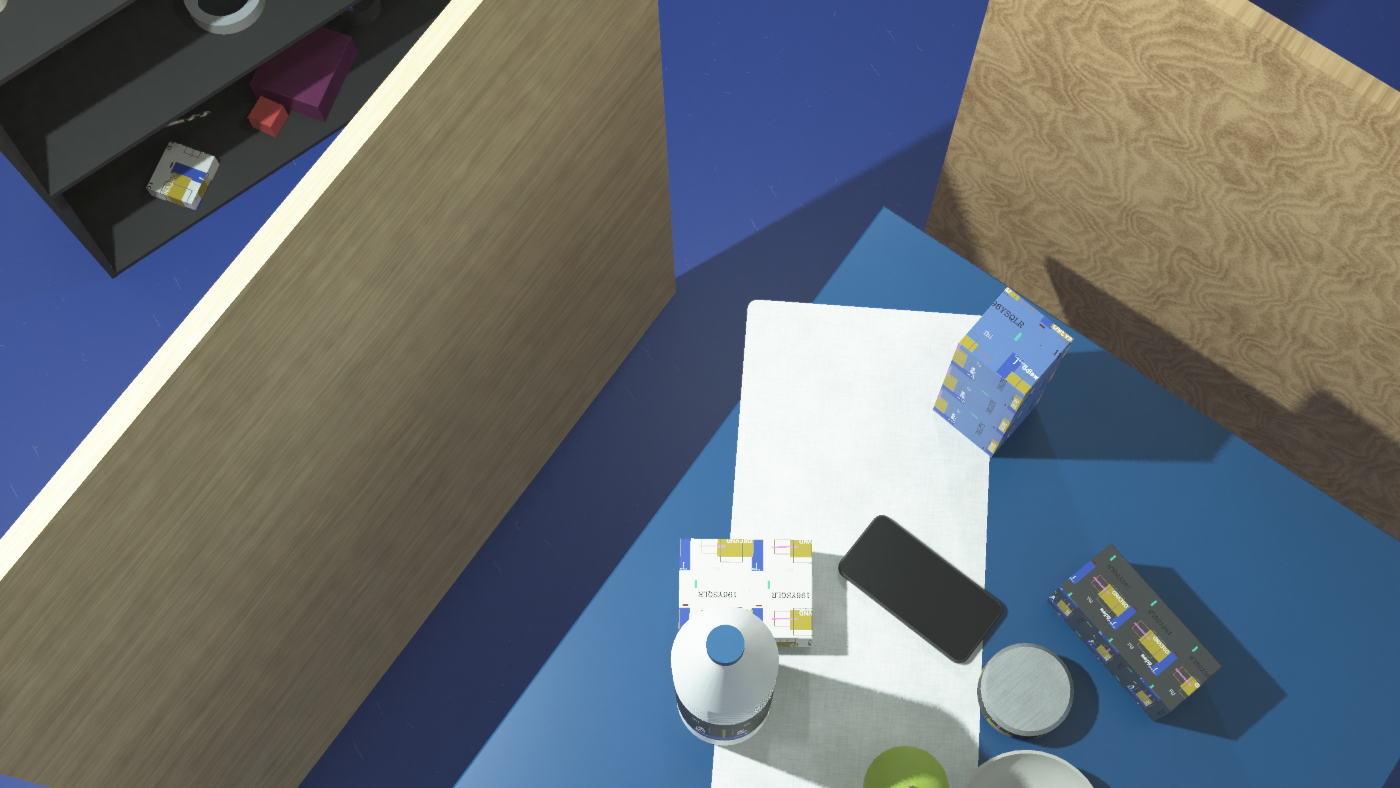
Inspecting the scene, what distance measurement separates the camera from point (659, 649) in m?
1.794

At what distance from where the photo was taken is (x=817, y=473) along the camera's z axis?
184.1 centimetres

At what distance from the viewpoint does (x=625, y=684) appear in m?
1.785

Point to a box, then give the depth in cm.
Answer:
(1133, 633), 171.9 cm

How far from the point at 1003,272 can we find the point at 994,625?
2.139ft

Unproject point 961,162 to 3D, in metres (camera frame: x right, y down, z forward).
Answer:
(0.293, -0.259, 2.144)

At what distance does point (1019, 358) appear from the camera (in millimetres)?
1654

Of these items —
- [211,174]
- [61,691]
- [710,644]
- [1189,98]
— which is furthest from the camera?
[211,174]

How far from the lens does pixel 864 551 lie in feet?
5.941

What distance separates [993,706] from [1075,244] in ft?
2.033

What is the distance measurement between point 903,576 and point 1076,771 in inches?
9.35

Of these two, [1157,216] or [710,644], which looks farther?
[1157,216]

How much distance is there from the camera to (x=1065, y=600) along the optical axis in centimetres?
174.9

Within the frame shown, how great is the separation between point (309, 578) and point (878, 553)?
0.613 meters

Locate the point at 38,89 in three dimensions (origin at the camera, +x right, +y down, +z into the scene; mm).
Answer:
(-853, -393, 2467)

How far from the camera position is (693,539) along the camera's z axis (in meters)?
1.773

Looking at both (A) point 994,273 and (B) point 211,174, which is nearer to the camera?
(A) point 994,273

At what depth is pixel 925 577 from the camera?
5.915 feet
